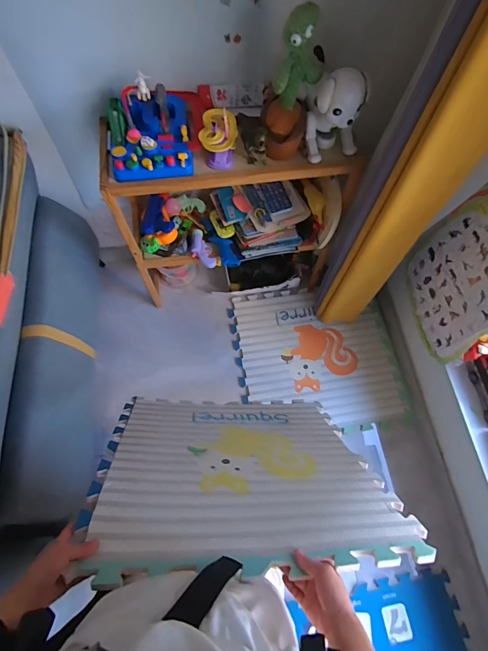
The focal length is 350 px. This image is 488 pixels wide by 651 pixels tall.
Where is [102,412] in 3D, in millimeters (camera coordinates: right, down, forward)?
(-490, 301, 1202)

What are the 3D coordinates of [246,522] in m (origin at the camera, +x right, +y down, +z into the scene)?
(0.005, 0.358, 0.632)

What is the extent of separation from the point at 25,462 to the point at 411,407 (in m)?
1.212

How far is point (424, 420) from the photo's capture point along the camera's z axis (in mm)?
1220

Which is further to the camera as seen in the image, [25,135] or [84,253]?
[84,253]

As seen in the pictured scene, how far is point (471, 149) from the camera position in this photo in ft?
2.185

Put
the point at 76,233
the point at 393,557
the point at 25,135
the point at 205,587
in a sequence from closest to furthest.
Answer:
the point at 205,587 < the point at 393,557 < the point at 25,135 < the point at 76,233

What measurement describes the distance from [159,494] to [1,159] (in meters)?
0.862

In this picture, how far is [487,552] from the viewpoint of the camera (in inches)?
38.78

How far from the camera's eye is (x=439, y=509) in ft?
3.844

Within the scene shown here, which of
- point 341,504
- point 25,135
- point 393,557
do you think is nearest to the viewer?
point 393,557

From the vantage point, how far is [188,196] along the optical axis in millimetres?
1197

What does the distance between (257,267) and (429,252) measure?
617mm

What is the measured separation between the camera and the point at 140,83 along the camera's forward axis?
77.0 cm

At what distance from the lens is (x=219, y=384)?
1.301m

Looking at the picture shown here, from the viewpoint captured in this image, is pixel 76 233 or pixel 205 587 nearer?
pixel 205 587

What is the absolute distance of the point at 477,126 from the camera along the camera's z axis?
0.625 metres

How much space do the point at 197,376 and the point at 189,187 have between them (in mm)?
689

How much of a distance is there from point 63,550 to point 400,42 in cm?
120.3

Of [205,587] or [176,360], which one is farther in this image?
[176,360]

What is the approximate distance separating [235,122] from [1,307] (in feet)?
2.215

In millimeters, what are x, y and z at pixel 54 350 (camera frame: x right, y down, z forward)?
(-504, 67, 924)

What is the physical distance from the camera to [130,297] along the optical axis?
1.407m
